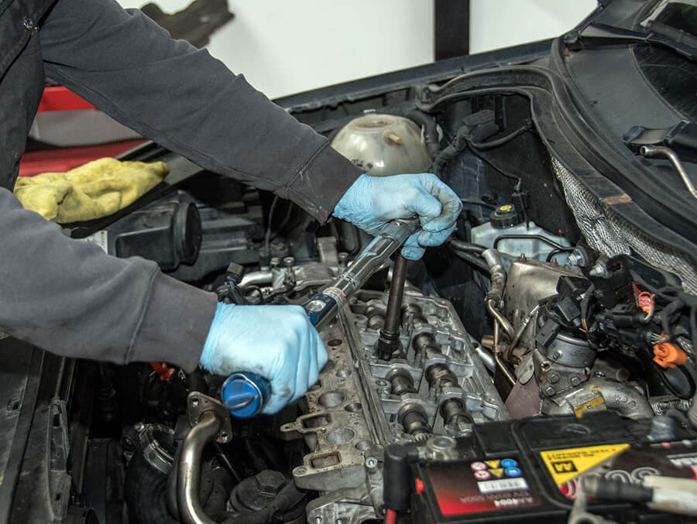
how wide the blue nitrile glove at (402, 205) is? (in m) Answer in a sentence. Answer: In reality, the blue nitrile glove at (402, 205) is 0.094m wide.
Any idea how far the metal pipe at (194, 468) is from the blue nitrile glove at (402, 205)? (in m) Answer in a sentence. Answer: In the real scene, the metal pipe at (194, 468) and the blue nitrile glove at (402, 205) are separated by 0.396m, point to point.
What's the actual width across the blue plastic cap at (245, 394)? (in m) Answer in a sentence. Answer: To fit around the blue plastic cap at (245, 394), the fingers should spread 0.046m.
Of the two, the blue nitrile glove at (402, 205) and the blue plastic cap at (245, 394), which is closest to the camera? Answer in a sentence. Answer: Of the blue nitrile glove at (402, 205) and the blue plastic cap at (245, 394), nearest the camera position is the blue plastic cap.
